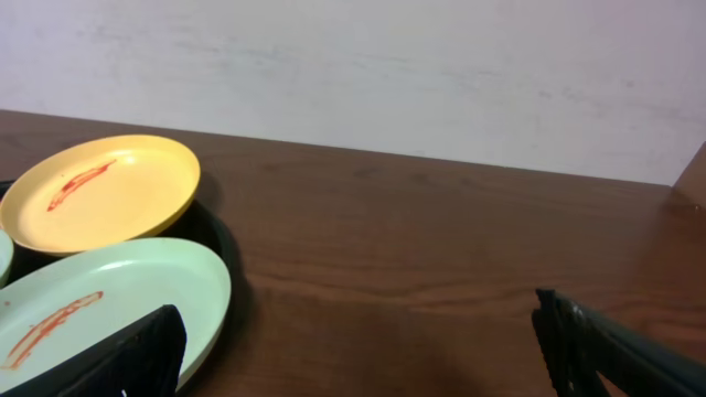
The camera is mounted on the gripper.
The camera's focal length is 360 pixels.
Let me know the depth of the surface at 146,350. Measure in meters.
Depth: 0.082 meters.
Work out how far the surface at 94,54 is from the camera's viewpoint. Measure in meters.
Depth: 0.565 meters.
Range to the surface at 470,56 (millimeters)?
Around 537 millimeters.
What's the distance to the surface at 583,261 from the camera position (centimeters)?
Around 40.2 centimeters.
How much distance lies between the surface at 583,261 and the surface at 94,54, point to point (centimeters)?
roughly 75.4 centimeters
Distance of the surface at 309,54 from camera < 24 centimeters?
Nope
